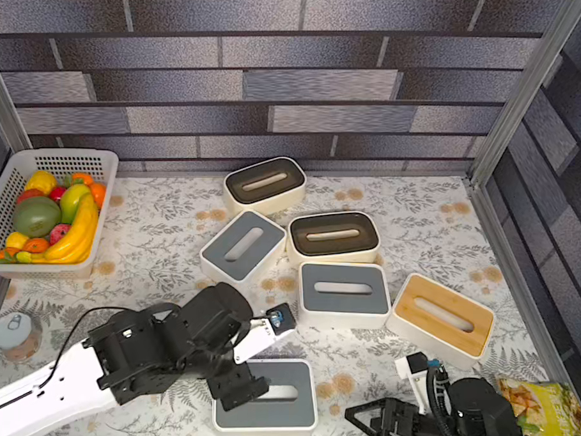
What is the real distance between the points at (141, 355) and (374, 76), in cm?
86.0
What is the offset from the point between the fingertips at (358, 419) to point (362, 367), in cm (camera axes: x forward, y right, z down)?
16.0, 5.1, -3.2
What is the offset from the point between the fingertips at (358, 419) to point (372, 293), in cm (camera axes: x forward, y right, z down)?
21.3, 8.5, -16.7
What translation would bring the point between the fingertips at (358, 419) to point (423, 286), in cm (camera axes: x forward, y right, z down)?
20.9, 18.9, -18.2
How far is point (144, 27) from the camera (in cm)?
96.4
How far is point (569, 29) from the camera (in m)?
0.931
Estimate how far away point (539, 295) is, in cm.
102.7
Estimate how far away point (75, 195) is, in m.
1.073
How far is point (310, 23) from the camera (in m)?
0.964
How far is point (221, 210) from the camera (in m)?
1.168
